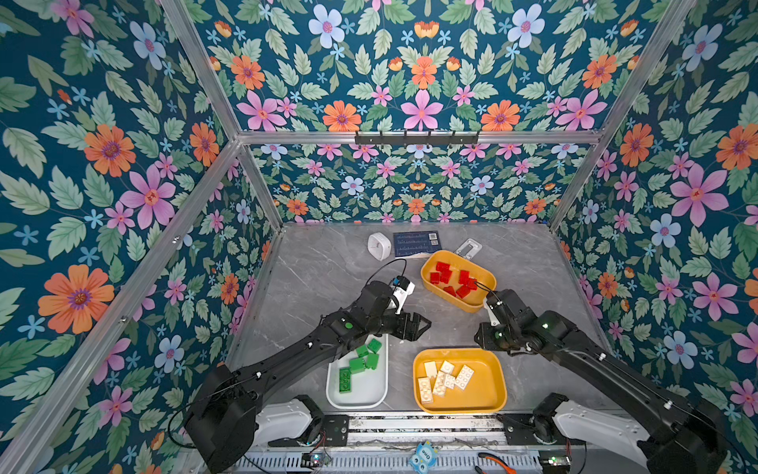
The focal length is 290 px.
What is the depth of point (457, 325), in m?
0.941
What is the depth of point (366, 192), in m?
1.141
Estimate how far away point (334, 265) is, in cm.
109.4
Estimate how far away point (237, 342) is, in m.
0.955
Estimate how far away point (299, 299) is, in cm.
100.3
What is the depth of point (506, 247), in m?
1.145
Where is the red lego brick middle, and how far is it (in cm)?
(464, 275), 103.5 cm
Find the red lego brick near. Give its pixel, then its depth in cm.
(462, 291), 100.9 cm
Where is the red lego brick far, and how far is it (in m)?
(443, 268), 1.052 m
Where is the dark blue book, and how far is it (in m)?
(406, 245), 1.139 m
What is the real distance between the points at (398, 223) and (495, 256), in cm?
42.5
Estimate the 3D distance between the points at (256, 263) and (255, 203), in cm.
23.1
